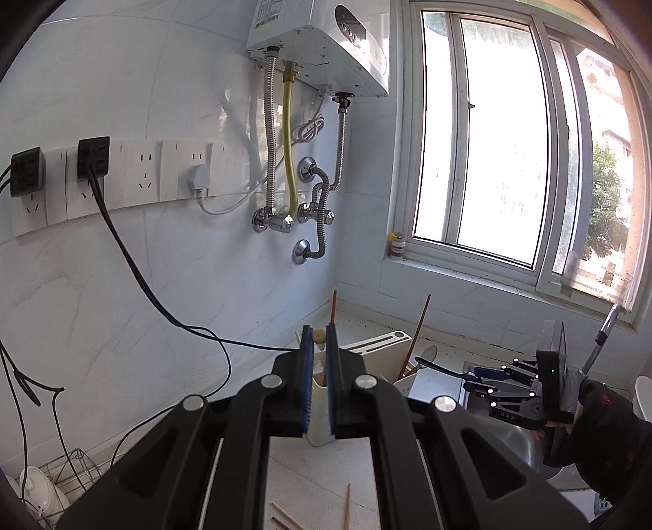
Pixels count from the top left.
What's the camera's distance to the spot at (504, 369)?
Answer: 27.7 centimetres.
Which is closer: the spot at (219, 303), the spot at (408, 86)?
Answer: The spot at (219, 303).
what is distance between the spot at (395, 120) and the spot at (219, 303)
Answer: 67.2 centimetres.
what is distance of the spot at (421, 281) to the camera
Answer: 70.7 centimetres.
What's farther from the viewpoint: the spot at (382, 78) or the spot at (395, 120)?
Answer: The spot at (395, 120).
What's the distance to the spot at (297, 76) from the camera position?
Answer: 41.0 centimetres.
How far is the spot at (408, 86) located from the spot at (382, 78)?
Answer: 28.8 centimetres.
